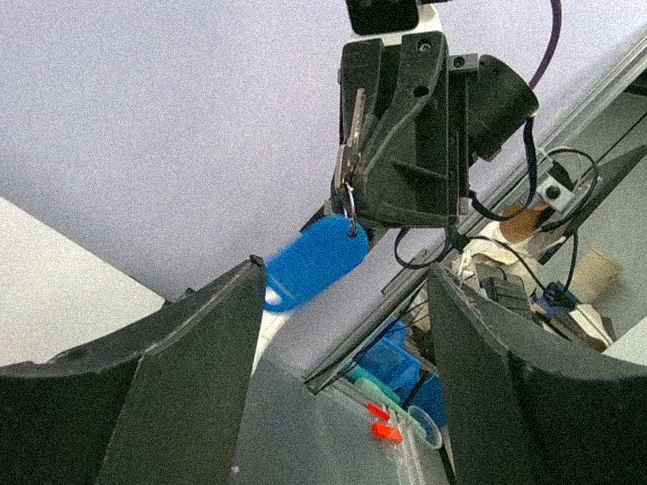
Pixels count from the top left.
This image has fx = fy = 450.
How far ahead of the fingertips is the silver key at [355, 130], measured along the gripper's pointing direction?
0.065 metres

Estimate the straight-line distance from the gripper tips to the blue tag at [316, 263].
0.010 metres

